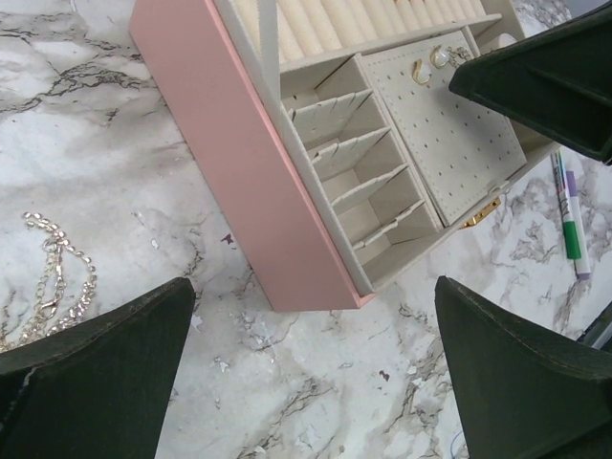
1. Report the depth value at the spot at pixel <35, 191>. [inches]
7.4
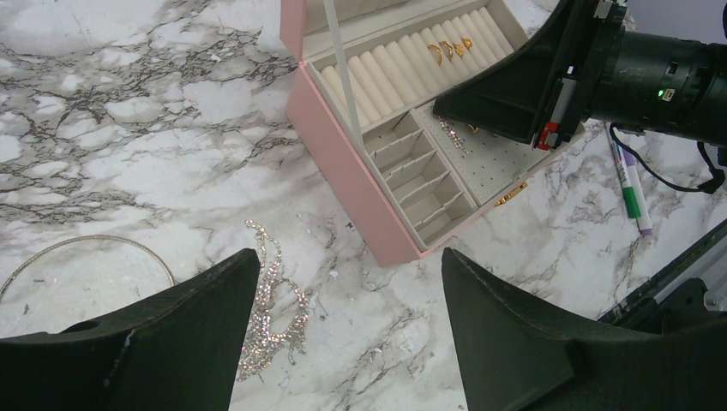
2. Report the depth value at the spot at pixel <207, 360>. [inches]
4.0
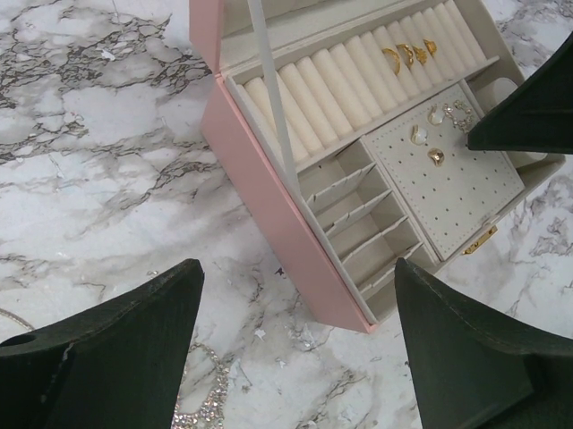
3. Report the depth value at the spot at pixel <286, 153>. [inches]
7.8
